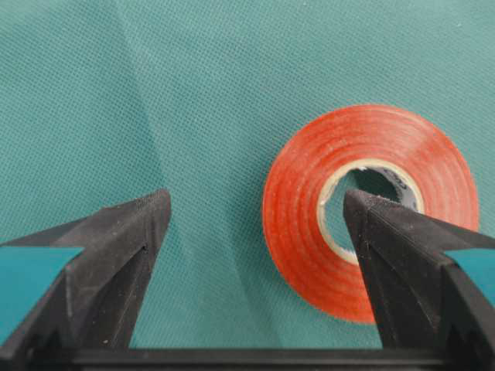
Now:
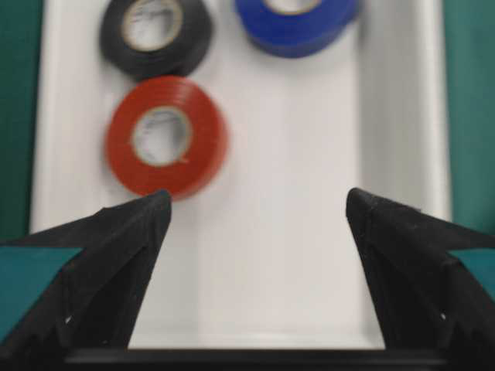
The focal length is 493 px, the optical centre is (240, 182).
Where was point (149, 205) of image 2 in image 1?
on the gripper
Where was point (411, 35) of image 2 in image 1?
out of view
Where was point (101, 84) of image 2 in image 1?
out of view
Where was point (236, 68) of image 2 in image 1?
out of view
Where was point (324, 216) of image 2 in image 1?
out of view
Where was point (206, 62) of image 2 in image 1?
out of view
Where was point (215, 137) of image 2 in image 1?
out of view
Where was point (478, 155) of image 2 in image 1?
out of view
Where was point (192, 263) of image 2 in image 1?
out of view
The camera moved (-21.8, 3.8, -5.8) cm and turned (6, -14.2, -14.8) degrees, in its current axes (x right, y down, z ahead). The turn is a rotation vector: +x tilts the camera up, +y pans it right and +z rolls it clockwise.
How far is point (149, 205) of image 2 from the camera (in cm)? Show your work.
In image 1: it moves with the camera, so can't triangulate
Depth: about 14.3 cm
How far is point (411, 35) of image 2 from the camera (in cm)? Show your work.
In image 1: out of view, so can't triangulate
Depth: about 25.1 cm
